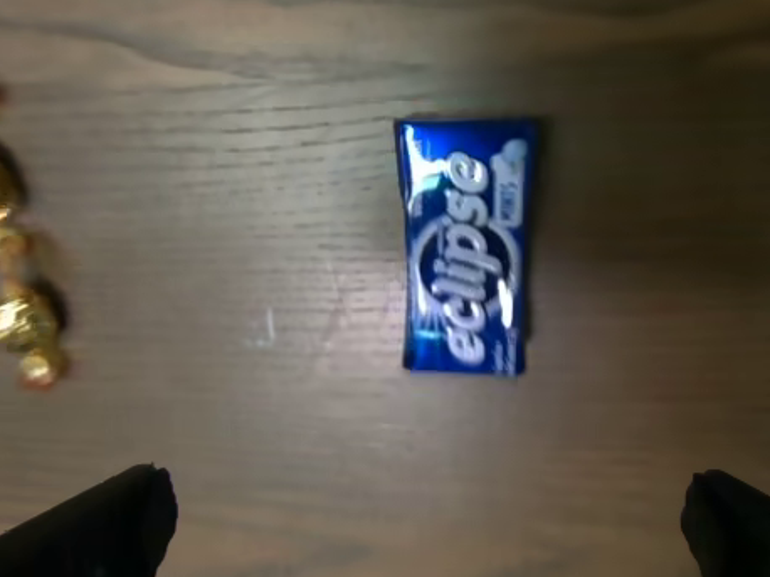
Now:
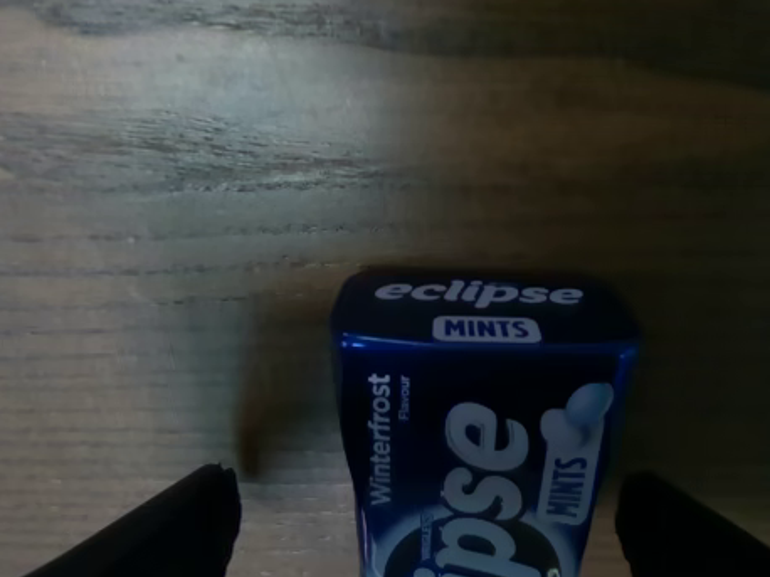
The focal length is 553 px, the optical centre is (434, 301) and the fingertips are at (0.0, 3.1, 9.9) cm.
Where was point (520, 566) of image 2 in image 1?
[489, 256]
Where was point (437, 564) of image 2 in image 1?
[446, 257]
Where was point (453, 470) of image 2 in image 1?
[452, 193]
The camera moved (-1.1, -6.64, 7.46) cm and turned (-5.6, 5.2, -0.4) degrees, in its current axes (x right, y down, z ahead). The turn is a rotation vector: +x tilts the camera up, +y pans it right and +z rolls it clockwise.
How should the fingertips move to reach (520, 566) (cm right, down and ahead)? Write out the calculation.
Match in image 1: (489, 256)
Lens distortion: small
Without the rotation = (489, 256) rotated by (5.6, -5.2, 0.4) degrees = (439, 202)
Disparity in y = 202 - 566 = -364 px
Pixels from centre = 202 - 301 = -99 px
Depth = (focal length · move down - pixels from centre · move ahead) / disparity = (553 · (-6.64) - (-99) · 7.46) / (-364) = (-3671.92 - (-738.54)) / (-364) = -2933.38 / (-364) = 8.1 cm
Right of the camera = (x - centre x) · depth / focal length = (520 - 434) · 8.1 / 553 = 1.3 cm
Down from the camera = (y - centre y) · depth / focal length = (566 - 301) · 8.1 / 553 = 3.9 cm
Offset = (right, down, depth) - fingertips = (1.3, 3.9, 8.1) - (0.0, 3.1, 9.9) = (1.3, 0.8, -1.8) cm
Would the fingertips close on that exact spot? yes
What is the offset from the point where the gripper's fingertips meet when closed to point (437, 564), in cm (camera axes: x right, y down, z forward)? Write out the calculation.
Match in image 1: (446, 257)
Lens distortion: small
Without the rotation = (446, 257) rotated by (5.6, -5.2, 0.4) degrees = (396, 202)
Disparity in y = 202 - 564 = -362 px
Pixels from centre = 202 - 301 = -99 px
Depth = (focal length · move down - pixels from centre · move ahead) / disparity = (553 · (-6.64) - (-99) · 7.46) / (-362) = (-3671.92 - (-738.54)) / (-362) = -2933.38 / (-362) = 8.1 cm
Right of the camera = (x - centre x) · depth / focal length = (437 - 434) · 8.1 / 553 = 0.0 cm
Down from the camera = (y - centre y) · depth / focal length = (564 - 301) · 8.1 / 553 = 3.9 cm
Offset = (right, down, depth) - fingertips = (0.0, 3.9, 8.1) - (0.0, 3.1, 9.9) = (0.0, 0.8, -1.8) cm
Would the fingertips close on that exact spot? yes
